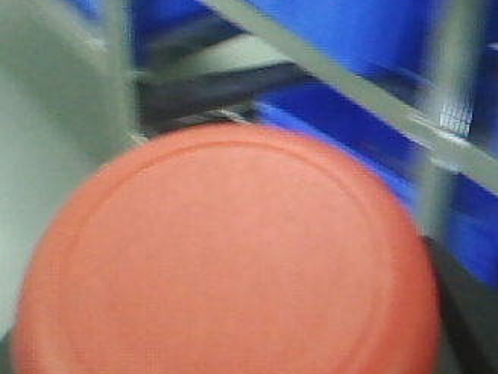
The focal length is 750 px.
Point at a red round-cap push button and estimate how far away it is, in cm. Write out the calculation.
Location: (225, 306)
Endpoints: (18, 301), (438, 301)
Size in pixels = 438 - 18 = 420 px
Actual size: about 4.6 cm
Distance from the camera = focal length * actual size / size in pixels = 750 * 4.6 / 420 = 8.2 cm
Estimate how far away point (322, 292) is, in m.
0.079
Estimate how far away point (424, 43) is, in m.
0.841
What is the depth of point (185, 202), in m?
0.087
